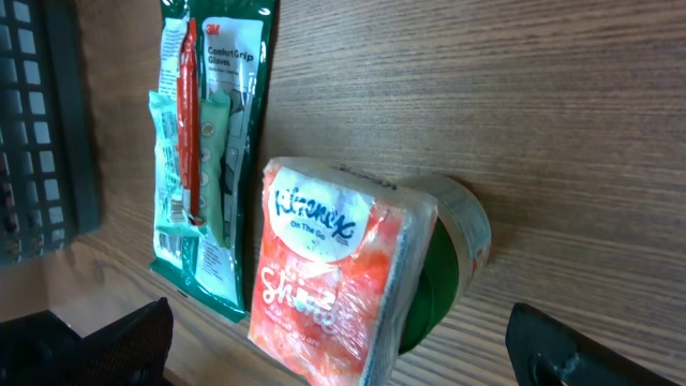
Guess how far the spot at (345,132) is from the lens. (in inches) About 8.9 in.
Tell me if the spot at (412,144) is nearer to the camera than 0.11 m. No.
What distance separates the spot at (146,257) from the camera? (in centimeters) About 43.0 cm.
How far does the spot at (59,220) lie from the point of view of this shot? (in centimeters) About 45.1 cm.
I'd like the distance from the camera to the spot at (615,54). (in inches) About 5.6 in.
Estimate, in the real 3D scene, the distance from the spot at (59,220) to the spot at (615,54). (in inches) About 22.8 in.
